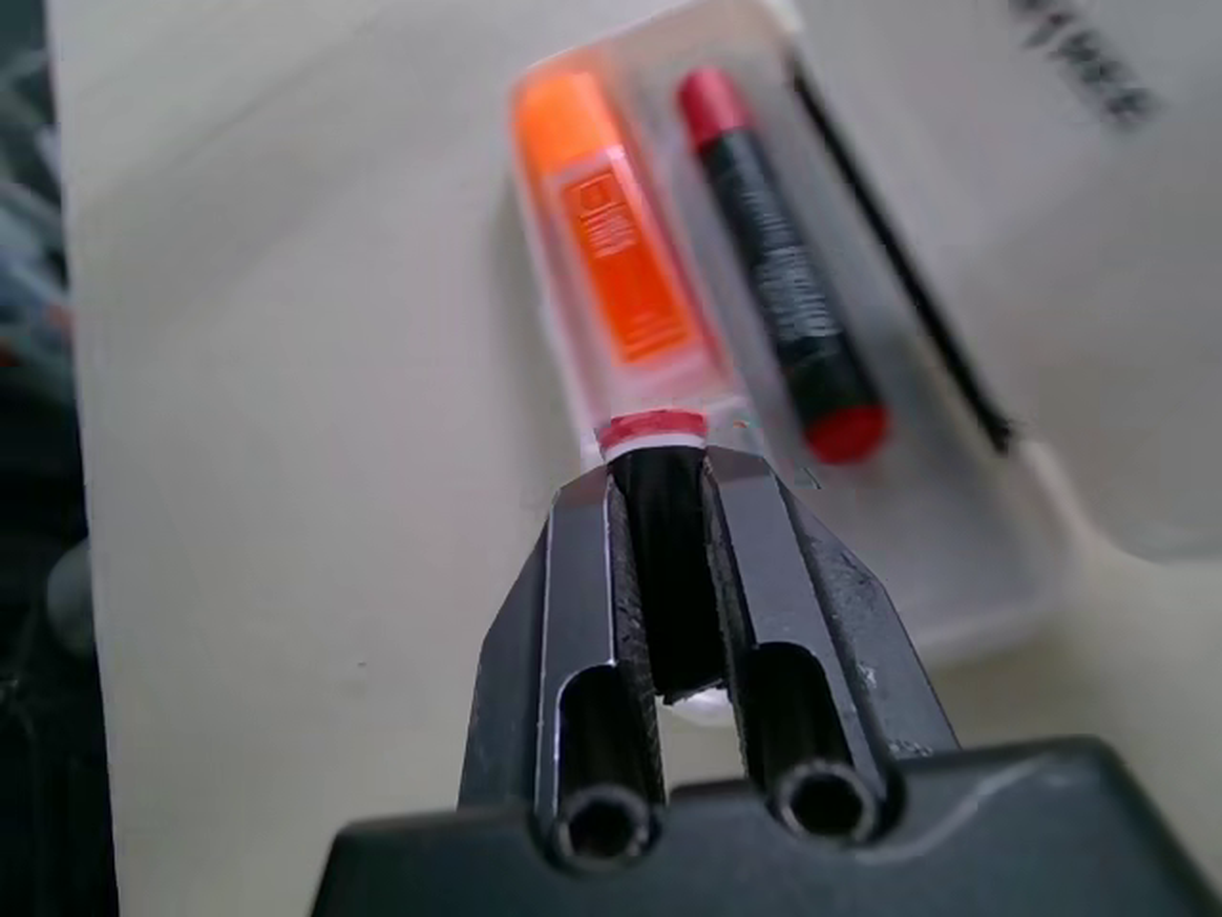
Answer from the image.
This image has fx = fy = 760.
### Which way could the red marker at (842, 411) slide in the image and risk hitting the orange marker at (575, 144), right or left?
left

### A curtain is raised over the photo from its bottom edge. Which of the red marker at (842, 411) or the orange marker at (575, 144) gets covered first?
the red marker

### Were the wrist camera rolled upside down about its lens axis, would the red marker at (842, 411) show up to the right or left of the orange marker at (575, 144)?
left

